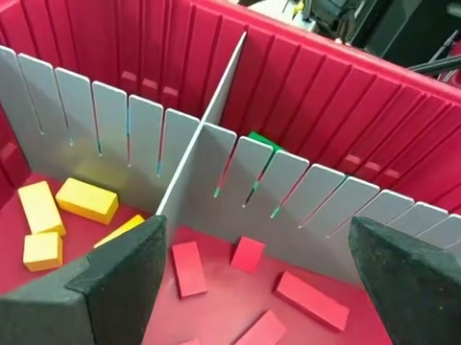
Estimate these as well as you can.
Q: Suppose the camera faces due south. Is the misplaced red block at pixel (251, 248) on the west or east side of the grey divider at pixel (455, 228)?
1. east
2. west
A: 1.
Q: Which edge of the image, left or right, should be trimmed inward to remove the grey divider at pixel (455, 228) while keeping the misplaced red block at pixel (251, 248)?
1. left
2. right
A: 2.
